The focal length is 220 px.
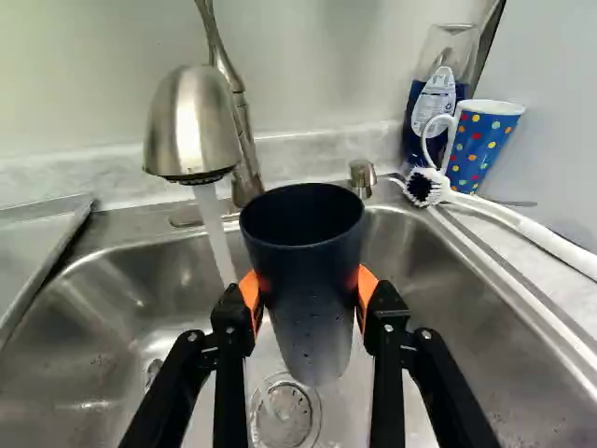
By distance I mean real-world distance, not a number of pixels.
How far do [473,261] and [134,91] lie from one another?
1.781 ft

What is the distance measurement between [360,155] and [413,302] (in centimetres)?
30.5

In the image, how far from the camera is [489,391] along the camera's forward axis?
277 mm

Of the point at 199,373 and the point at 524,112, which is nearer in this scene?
the point at 199,373

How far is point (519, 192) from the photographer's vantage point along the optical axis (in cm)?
34.2

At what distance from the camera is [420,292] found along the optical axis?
0.385 metres

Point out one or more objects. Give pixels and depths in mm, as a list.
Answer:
- round drain [284, 414]: 345 mm

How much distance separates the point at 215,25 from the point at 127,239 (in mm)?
304

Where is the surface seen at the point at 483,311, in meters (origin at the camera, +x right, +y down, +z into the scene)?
(0.219, 0.097, 0.274)

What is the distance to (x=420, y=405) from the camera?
0.339 metres

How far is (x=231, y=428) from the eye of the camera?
0.081m

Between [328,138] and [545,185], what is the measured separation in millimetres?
338

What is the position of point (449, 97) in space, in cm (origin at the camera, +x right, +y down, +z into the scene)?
(23.1, -22.1, 35.9)

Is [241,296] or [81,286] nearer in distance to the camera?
[241,296]

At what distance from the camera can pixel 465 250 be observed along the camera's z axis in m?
0.303

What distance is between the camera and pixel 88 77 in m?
0.305

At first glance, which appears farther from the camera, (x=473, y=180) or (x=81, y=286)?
(x=473, y=180)

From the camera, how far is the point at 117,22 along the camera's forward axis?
279 mm
